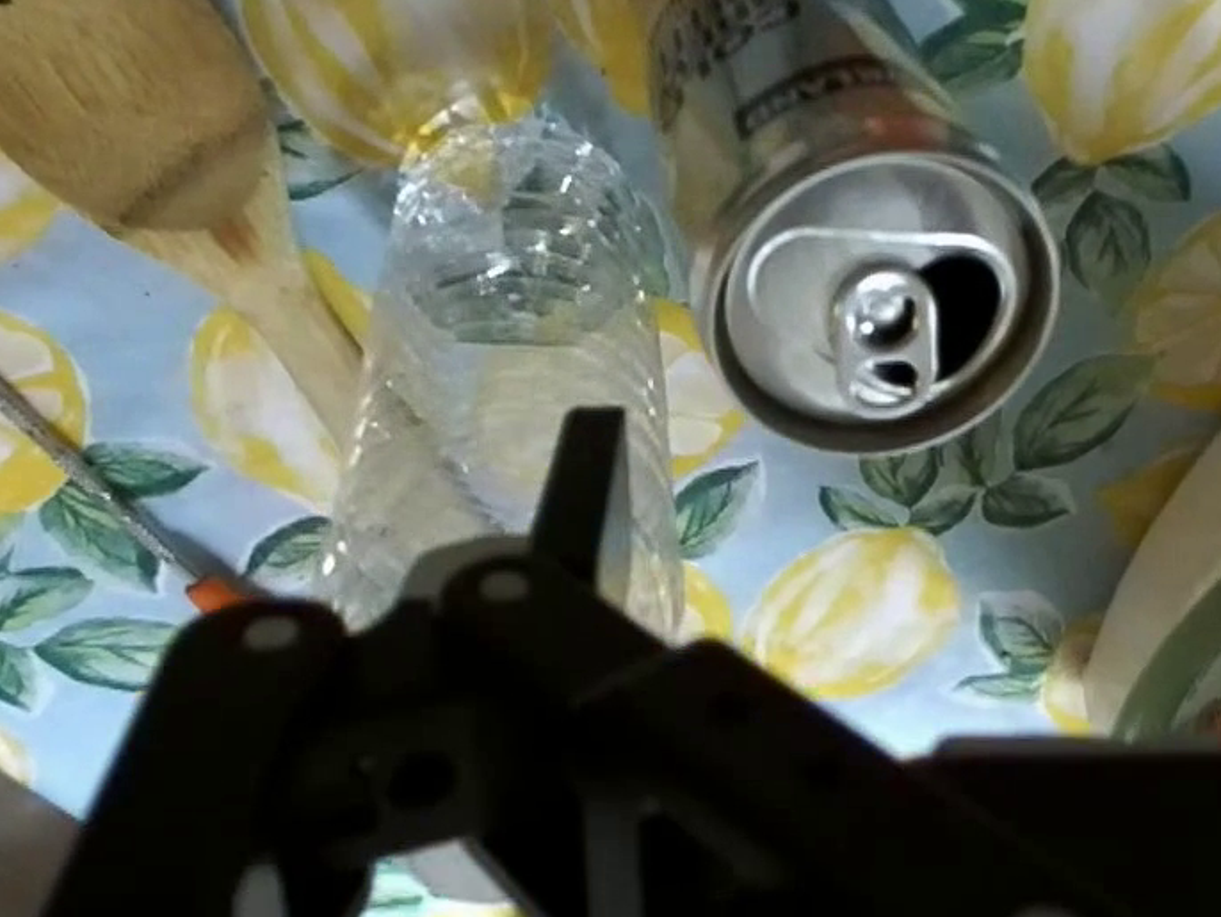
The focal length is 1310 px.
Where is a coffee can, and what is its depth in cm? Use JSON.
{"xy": [871, 239], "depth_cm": 19.3}
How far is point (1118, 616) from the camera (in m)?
0.45
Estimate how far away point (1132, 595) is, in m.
0.44
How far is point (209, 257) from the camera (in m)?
0.34
